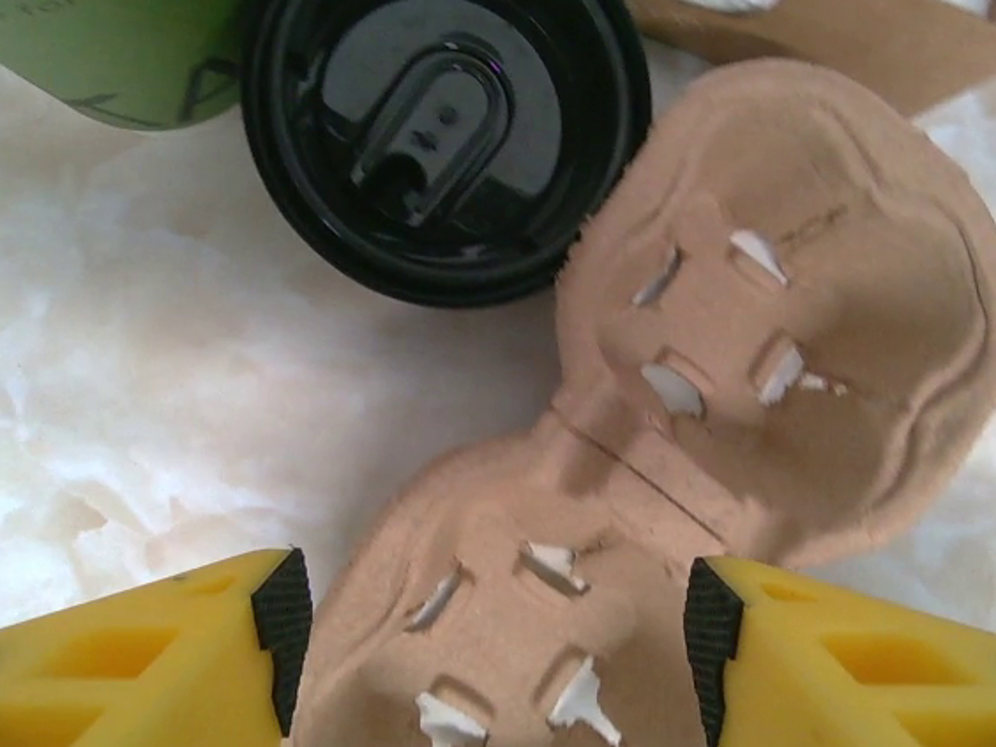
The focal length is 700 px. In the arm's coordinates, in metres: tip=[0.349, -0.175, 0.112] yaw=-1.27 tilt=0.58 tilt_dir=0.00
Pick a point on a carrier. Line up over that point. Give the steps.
Carrier: at (735, 380)
Where the gripper would land: (449, 518)
Error right in the picture ≈ 0.089 m
Error up in the picture ≈ 0.031 m
Picture right, in the arm's axes = (cos(yaw), sin(yaw)) = (cos(-1.27), sin(-1.27)) = (0.296, -0.955)
Picture up, in the arm's axes = (-sin(yaw), cos(yaw)) = (0.955, 0.296)
Move = error right · picture right + error up · picture up = 0.089 · (0.296, -0.955) + 0.031 · (0.955, 0.296) = (0.056, -0.076) m
Goal = tip + move = (0.349, -0.175) + (0.056, -0.076) = (0.405, -0.251) m
Distance to move = √(0.056² + (-0.076)²) = 0.094 m
Lined up before moving (within 0.02 m)? 0.094 ≥ 0.02, so no
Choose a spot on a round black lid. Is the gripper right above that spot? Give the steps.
Round black lid: at (437, 99)
Where the gripper would land: (449, 518)
Error right in the picture ≈ -0.003 m
Error up in the picture ≈ 0.095 m
Picture right, in the arm's axes = (cos(yaw), sin(yaw)) = (cos(-1.27), sin(-1.27)) = (0.296, -0.955)
Picture up, in the arm's axes = (-sin(yaw), cos(yaw)) = (0.955, 0.296)
Move = error right · picture right + error up · picture up = -0.003 · (0.296, -0.955) + 0.095 · (0.955, 0.296) = (0.090, 0.031) m
Goal = tip + move = (0.349, -0.175) + (0.090, 0.031) = (0.439, -0.144) m
Distance to move = √(0.090² + 0.031²) = 0.095 m
Lined up (within 0.02 m)? 0.095 ≥ 0.02, so no
